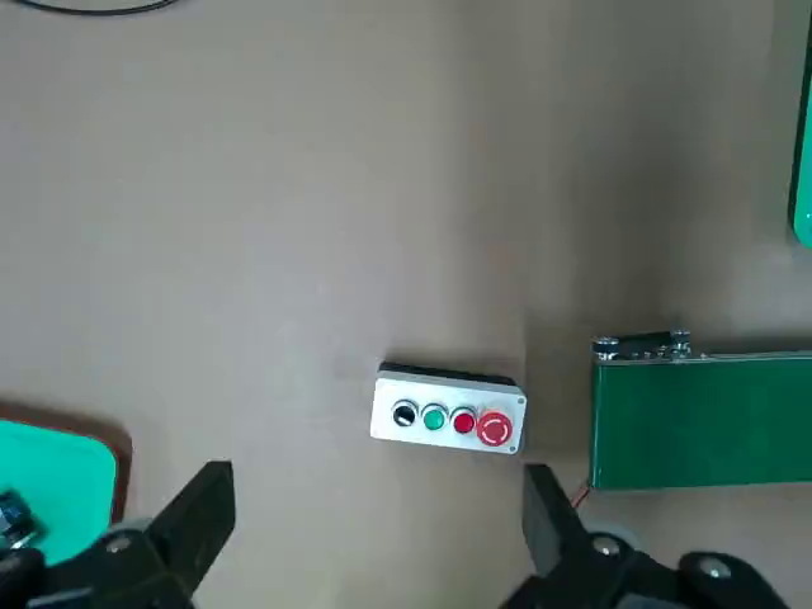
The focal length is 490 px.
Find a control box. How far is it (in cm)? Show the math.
Pixel: (435, 406)
Edges: (375, 399), (523, 418)
Size in the image = sqrt((523 - 375)**2 + (418 - 399)**2) = 149 px
Actual size ~ 16.8 cm
Distance = focal length * actual size / size in the image = 490 * 16.8 / 149 = 55.2 cm
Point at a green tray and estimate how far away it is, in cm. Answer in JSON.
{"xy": [64, 472], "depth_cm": 61.6}
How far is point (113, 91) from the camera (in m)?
0.552
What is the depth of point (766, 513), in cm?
65.4
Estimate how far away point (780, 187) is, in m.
0.579
